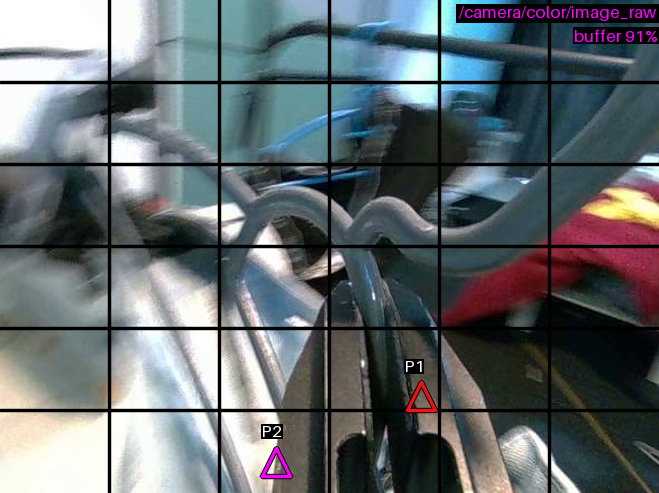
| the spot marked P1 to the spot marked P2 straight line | 2.3 centimeters. |
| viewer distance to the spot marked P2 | 6.5 centimeters. |
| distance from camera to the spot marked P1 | 6.9 centimeters. |
